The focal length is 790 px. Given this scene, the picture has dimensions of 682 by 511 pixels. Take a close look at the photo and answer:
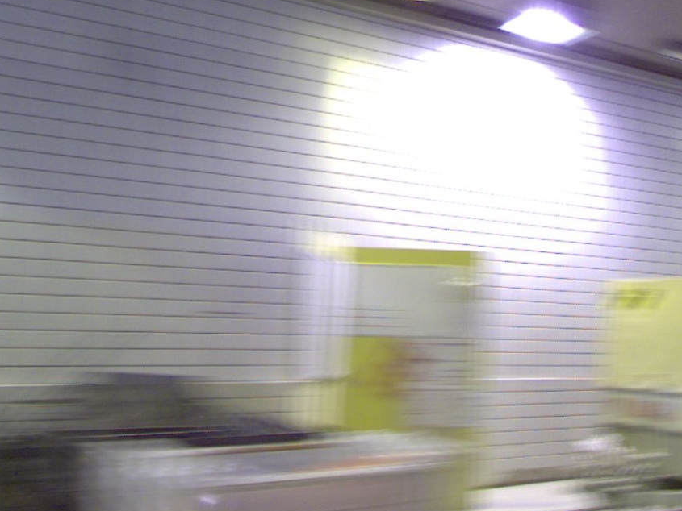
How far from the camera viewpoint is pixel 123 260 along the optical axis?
6.09m

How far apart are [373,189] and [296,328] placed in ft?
4.66

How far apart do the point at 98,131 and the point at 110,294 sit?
1.19 m

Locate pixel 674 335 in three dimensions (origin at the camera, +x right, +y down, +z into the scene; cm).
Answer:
(261, 61, 624)

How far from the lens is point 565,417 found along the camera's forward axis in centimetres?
821

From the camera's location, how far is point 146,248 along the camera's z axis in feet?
20.3

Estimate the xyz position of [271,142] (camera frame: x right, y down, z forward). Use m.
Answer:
(-0.59, -0.91, 6.84)

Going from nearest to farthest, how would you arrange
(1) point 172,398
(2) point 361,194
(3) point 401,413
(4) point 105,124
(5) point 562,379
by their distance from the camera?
1. (1) point 172,398
2. (4) point 105,124
3. (3) point 401,413
4. (2) point 361,194
5. (5) point 562,379

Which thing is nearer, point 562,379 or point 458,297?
point 458,297

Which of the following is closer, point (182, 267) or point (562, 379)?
point (182, 267)

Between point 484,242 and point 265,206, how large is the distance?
7.84 ft

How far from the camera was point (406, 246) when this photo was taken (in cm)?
689

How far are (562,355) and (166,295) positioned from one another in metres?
4.30

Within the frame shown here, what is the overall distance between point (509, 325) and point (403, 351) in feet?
5.45

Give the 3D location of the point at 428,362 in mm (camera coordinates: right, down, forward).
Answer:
(752, 883, 6782)

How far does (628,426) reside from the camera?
651 cm

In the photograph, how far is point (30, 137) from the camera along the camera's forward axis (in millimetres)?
5841

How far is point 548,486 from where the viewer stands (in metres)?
7.46

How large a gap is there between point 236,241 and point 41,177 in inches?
62.5

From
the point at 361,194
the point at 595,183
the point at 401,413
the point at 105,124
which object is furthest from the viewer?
the point at 595,183

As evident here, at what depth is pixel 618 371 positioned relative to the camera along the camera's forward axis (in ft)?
21.8

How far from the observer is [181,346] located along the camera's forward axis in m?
6.29

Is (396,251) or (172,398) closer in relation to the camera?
(172,398)
